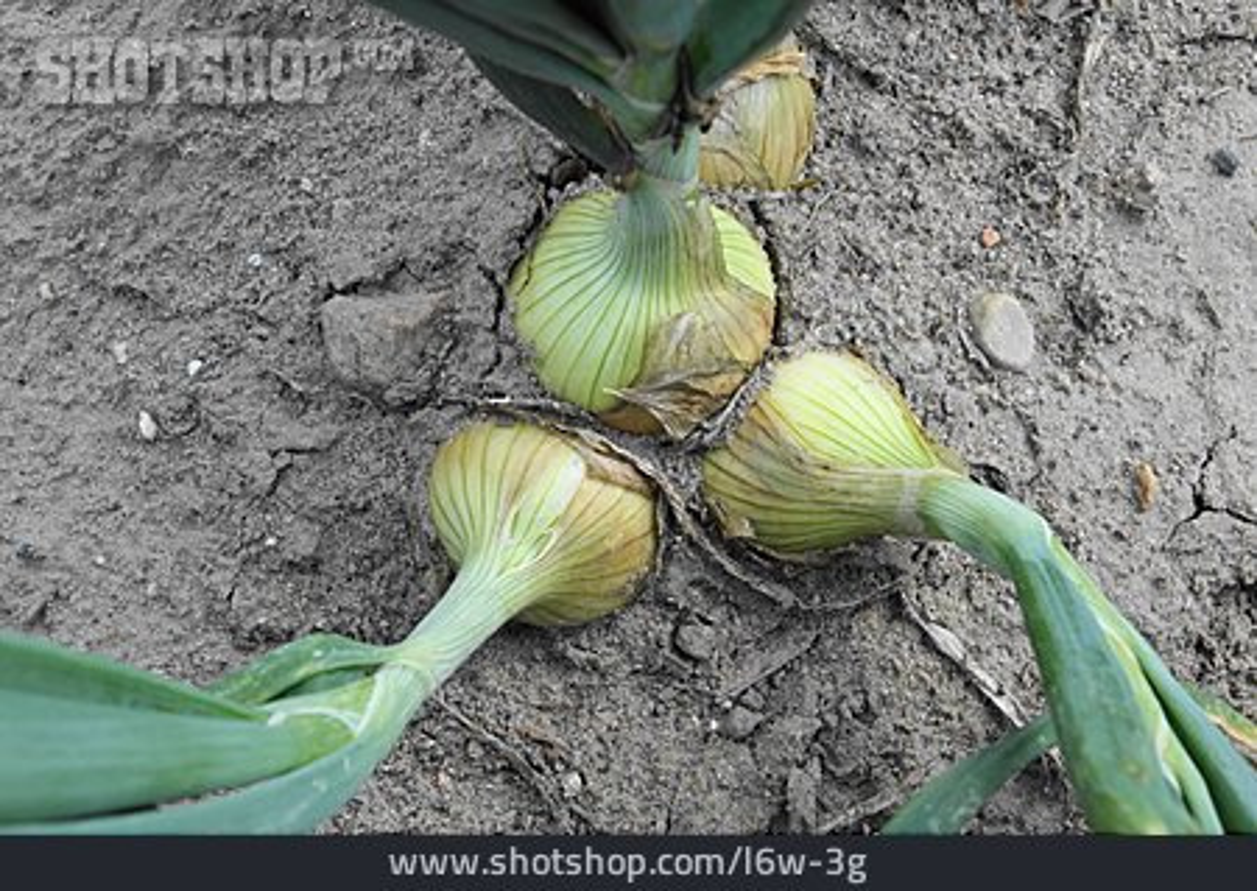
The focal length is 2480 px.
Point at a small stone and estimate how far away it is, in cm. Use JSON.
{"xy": [378, 336], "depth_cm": 81.5}
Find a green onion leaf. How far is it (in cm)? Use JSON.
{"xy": [970, 783], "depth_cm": 65.9}
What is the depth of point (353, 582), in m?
0.811
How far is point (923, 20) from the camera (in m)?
0.875
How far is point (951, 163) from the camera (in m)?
0.858
